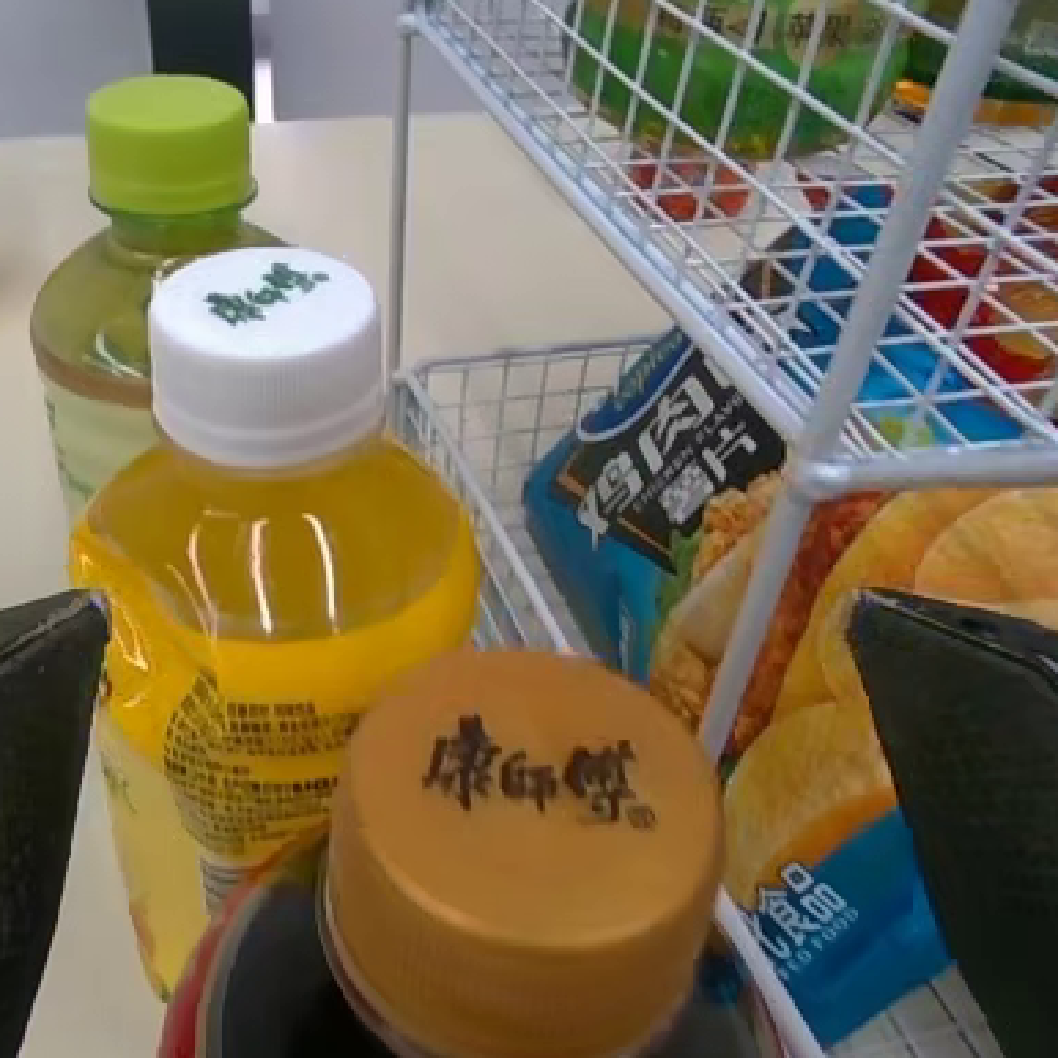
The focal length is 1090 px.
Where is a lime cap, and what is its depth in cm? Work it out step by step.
Pixel: (171, 135)
Opposite edges: (87, 151), (248, 138)
Apparent size = sqrt((248 - 87)^2 + (151 - 138)^2) = 162 px
Real size: about 2.8 cm
Distance = focal length * real size / apparent size = 1090 * 2.8 / 162 = 18.8 cm
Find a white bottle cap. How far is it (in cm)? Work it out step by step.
Pixel: (267, 371)
Opposite edges: (151, 366), (378, 350)
Apparent size = sqrt((378 - 151)^2 + (366 - 350)^2) = 228 px
Real size: about 2.6 cm
Distance = focal length * real size / apparent size = 1090 * 2.6 / 228 = 12.4 cm
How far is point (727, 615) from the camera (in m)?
0.228
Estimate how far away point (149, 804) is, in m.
0.160
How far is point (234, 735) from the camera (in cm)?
14.1
